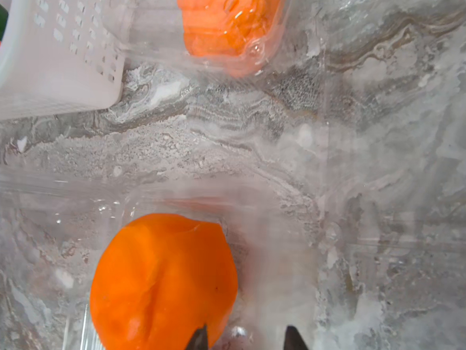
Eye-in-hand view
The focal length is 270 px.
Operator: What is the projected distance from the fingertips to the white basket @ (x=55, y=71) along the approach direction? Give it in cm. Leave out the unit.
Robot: 13.9
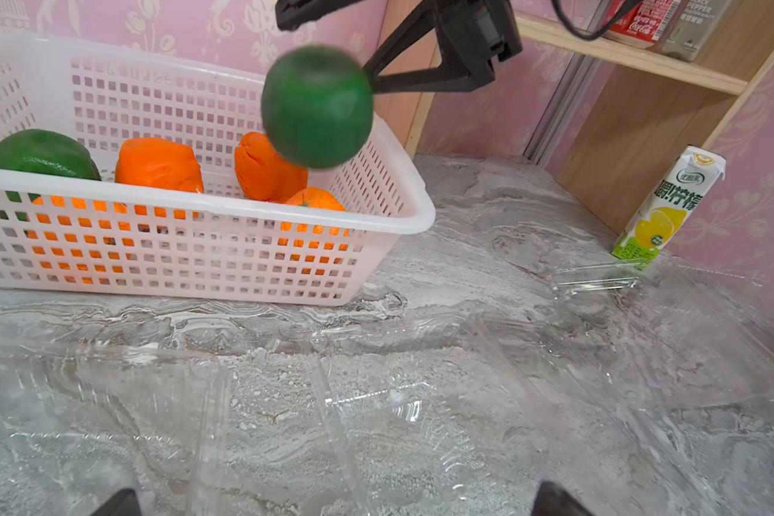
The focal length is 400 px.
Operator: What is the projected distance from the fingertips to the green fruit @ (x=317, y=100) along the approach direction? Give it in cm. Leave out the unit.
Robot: 18.3
